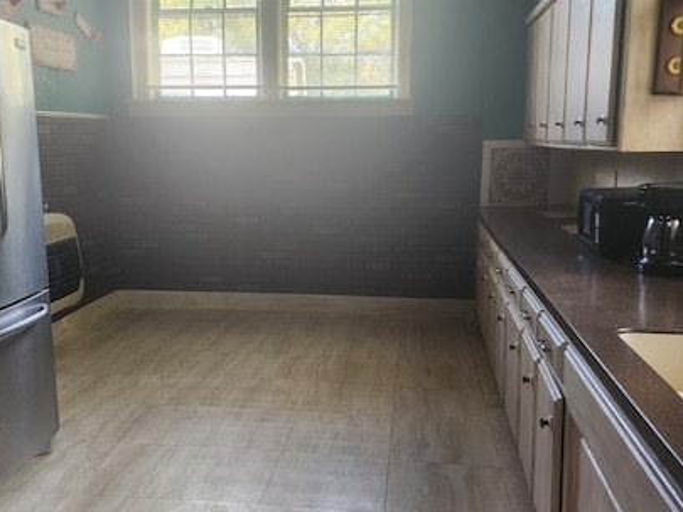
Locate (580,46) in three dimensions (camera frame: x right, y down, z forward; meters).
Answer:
(1.06, -0.93, 3.02)

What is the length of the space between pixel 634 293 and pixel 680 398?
35.1 inches

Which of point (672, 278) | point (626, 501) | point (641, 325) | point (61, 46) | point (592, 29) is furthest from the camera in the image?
point (61, 46)

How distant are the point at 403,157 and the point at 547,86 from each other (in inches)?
49.8

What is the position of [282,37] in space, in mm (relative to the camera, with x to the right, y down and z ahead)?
(-434, -1597, 4922)

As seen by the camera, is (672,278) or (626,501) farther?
(672,278)

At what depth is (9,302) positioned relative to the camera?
2.52 m

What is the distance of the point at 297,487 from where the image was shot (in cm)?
252

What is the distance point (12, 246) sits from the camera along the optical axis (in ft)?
8.24

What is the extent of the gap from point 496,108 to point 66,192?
299 centimetres

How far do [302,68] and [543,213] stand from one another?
2016 mm

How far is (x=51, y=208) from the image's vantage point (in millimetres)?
4163

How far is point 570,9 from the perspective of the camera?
3.22 metres

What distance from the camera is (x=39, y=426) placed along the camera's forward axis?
2678mm

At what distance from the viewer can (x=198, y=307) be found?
5182mm

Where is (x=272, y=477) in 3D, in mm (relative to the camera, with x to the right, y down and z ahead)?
(-268, 855, 2594)

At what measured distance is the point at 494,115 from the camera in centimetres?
479

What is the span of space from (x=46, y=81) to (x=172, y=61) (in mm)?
1120

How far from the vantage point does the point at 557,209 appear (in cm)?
452

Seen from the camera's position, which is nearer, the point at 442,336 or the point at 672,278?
the point at 672,278

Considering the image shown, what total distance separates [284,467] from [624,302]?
4.73ft

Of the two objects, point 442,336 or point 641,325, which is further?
point 442,336

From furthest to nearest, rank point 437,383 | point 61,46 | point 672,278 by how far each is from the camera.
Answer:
point 61,46 > point 437,383 > point 672,278
